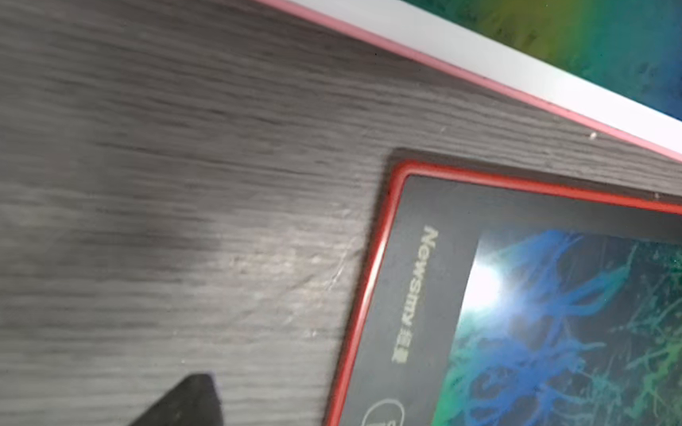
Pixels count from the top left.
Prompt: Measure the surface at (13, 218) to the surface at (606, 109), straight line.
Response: 14.1 cm

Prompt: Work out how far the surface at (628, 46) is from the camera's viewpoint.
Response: Close to 13.5 cm.

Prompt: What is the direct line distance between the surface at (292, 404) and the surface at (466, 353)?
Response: That's roughly 4.7 cm.

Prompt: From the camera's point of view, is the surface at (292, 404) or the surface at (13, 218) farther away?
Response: The surface at (292, 404) is further.

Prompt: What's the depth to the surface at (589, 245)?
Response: The surface at (589, 245) sits about 15.5 cm away.

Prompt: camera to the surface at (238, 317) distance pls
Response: About 14.0 cm.

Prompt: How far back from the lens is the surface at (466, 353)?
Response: 15.6 cm from the camera.

